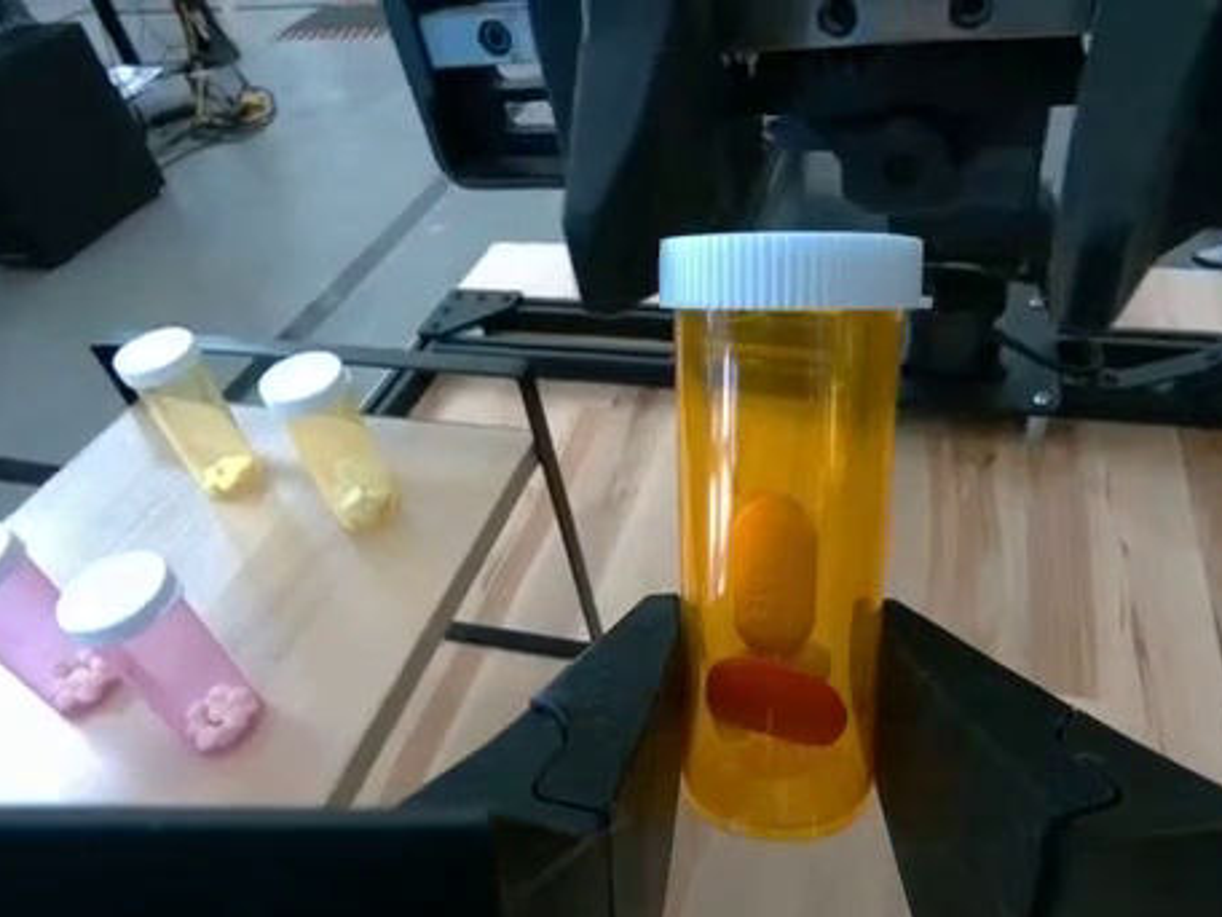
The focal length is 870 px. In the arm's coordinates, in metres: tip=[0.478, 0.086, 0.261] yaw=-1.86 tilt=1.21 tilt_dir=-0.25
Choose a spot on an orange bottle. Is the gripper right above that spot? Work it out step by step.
Orange bottle: at (781, 537)
Spot straight below the gripper: (788, 641)
Offset right in the image ≈ 0.000 m
Offset up in the image ≈ -0.004 m
Image right, in the arm's axes = (cos(yaw), sin(yaw)) = (cos(-1.86), sin(-1.86)) = (-0.285, -0.958)
Image up, in the arm's axes = (-sin(yaw), cos(yaw)) = (0.958, -0.285)
Move = offset right · image right + offset up · image up = 0.000 · (-0.285, -0.958) + (-0.004) · (0.958, -0.285) = (-0.004, 0.001) m
Target = tip + move = (0.478, 0.086) + (-0.004, 0.001) = (0.474, 0.087) m
Length of the move = √((-0.004)² + 0.001²) = 0.004 m
Lined up (within 0.02 m)? 0.004 < 0.02, so yes
